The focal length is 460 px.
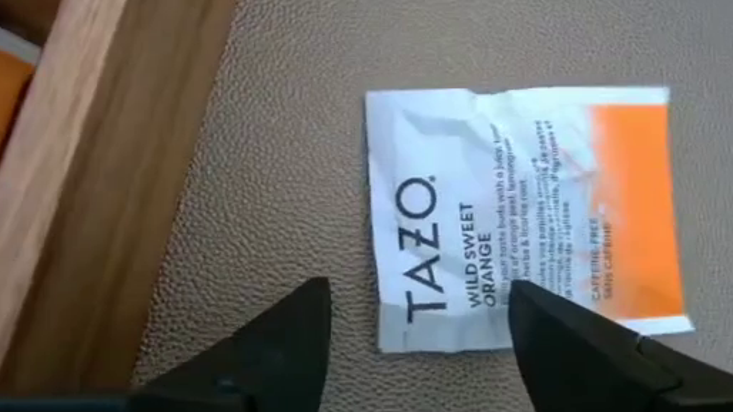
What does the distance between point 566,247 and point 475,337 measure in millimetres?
33

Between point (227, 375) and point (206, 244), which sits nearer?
point (227, 375)

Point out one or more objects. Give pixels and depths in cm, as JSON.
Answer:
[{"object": "white-and-orange tea packet", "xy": [526, 211], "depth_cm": 11.4}]

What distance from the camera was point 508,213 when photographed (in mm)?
113

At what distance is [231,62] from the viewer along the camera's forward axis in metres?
0.116

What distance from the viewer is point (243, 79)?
4.56 inches

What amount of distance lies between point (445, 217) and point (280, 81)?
0.053 meters

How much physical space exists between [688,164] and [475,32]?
0.234 feet

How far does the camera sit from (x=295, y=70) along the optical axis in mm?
118

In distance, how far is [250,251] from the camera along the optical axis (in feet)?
0.356

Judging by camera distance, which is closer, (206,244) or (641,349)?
(641,349)

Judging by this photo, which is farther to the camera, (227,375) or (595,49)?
(595,49)

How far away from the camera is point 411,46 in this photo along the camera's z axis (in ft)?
0.404

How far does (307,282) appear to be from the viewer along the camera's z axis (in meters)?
0.105

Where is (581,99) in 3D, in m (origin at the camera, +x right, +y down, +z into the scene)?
(0.058, -0.029, 0.124)

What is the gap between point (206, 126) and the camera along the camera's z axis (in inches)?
4.42

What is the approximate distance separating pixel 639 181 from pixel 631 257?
0.021 m

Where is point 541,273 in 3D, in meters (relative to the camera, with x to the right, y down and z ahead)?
(0.043, 0.017, 0.113)
